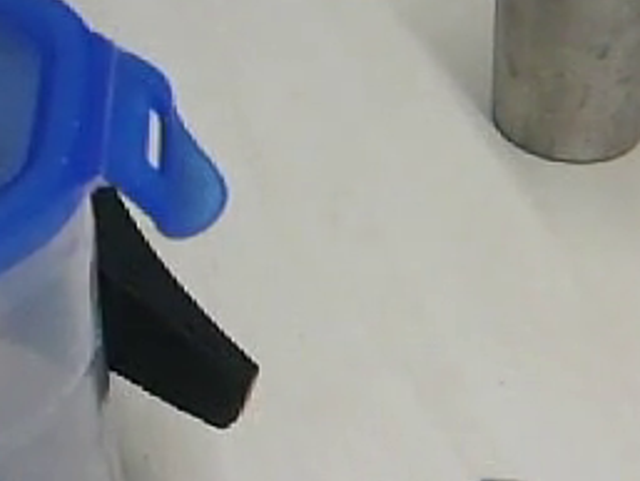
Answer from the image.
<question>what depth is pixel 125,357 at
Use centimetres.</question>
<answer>28.8 cm</answer>
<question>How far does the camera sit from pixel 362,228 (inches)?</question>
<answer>17.2 in</answer>
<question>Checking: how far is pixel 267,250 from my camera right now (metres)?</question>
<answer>0.428 m</answer>
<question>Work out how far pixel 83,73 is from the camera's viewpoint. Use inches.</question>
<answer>7.8 in</answer>
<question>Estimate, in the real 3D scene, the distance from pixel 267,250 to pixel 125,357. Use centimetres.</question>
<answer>14.4 cm</answer>
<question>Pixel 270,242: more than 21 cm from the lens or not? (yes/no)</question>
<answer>yes</answer>
